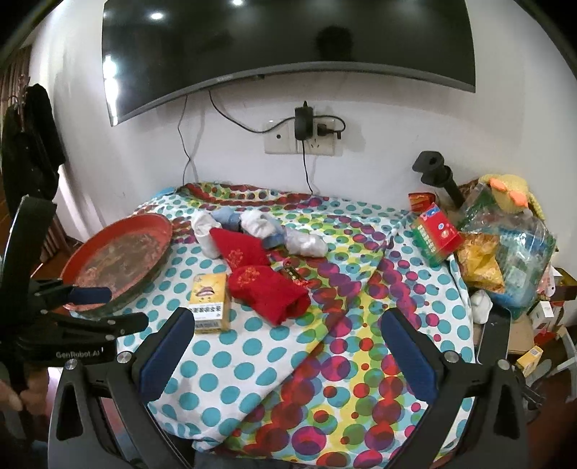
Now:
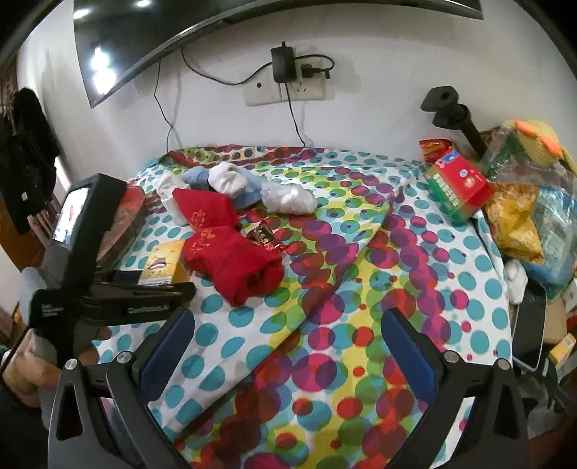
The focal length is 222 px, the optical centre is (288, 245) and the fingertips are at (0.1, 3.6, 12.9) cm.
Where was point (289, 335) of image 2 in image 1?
[317, 344]
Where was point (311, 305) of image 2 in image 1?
[331, 324]
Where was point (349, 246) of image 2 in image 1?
[355, 283]
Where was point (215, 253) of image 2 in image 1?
[261, 287]
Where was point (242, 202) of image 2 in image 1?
[267, 244]
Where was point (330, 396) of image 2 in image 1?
[348, 383]
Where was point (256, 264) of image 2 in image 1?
[294, 296]
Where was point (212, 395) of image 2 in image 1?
[266, 389]
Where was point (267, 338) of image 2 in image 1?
[304, 347]
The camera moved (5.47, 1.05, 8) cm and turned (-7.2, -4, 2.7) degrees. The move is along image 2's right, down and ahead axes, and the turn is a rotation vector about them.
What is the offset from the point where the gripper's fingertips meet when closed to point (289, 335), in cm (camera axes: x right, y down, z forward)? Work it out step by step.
Same point in image 1: (317, 344)
Lens distortion: too large to triangulate
Depth: about 16.4 cm
Right of the camera: about 0.1 cm
Down from the camera: about 7.1 cm
Offset = (right, down, depth) - fingertips = (0.1, 7.1, 16.4) - (0.1, 3.6, 12.9) = (0.0, 3.5, 3.5) cm
Between the fingers? no
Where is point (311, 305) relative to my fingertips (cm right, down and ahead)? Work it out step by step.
Same point in image 1: (331, 324)
Lens distortion: too large to triangulate
Depth: about 17.8 cm
Right of the camera: about 1.9 cm
Down from the camera: about 5.0 cm
Offset = (right, down, depth) - fingertips = (1.9, 5.0, 17.8) - (0.1, 3.6, 12.9) = (1.8, 1.4, 4.9) cm
Between the fingers? no
